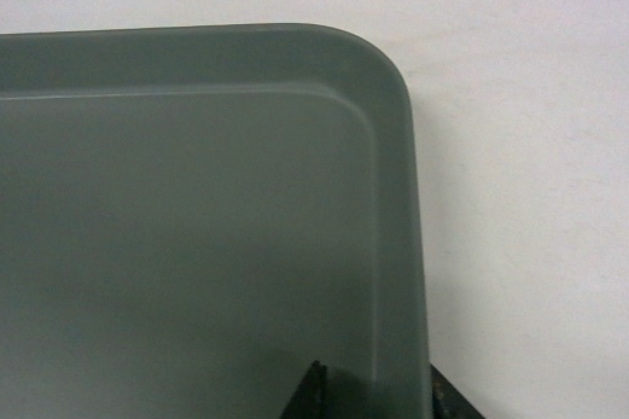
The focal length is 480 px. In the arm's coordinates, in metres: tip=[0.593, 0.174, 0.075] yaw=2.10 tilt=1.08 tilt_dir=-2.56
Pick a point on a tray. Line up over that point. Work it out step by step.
Tray: at (173, 213)
Spot straight below the gripper: (362, 375)
Error right in the picture ≈ -0.047 m
Error up in the picture ≈ 0.041 m
Picture right, in the arm's axes = (cos(yaw), sin(yaw)) = (cos(2.10), sin(2.10)) = (-0.505, 0.863)
Picture up, in the arm's axes = (-sin(yaw), cos(yaw)) = (-0.863, -0.505)
Move = error right × picture right + error up × picture up = -0.047 × (-0.505, 0.863) + 0.041 × (-0.863, -0.505) = (-0.012, -0.061) m
New position = tip + move = (0.593, 0.174) + (-0.012, -0.061) = (0.581, 0.113) m
Distance to move = √((-0.012)² + (-0.061)²) = 0.062 m
Lined up already (within 0.02 m)? 0.062 ≥ 0.02, so no
